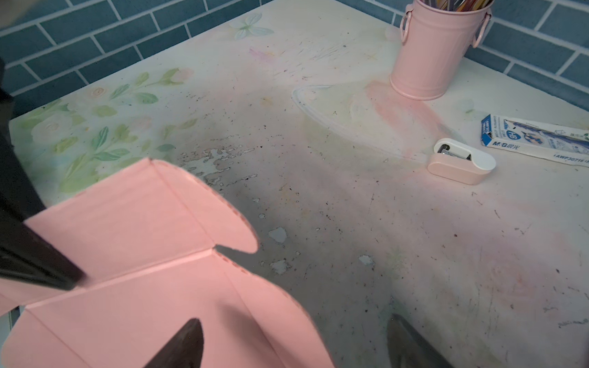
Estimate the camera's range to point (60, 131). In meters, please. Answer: 0.397 meters
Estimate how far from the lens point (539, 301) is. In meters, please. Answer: 0.227 meters
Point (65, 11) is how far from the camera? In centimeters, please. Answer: 44.2 centimeters
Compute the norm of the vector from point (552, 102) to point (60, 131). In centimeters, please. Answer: 79.9 centimeters
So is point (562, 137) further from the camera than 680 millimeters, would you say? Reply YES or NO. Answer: NO
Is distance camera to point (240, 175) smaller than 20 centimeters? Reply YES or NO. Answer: NO
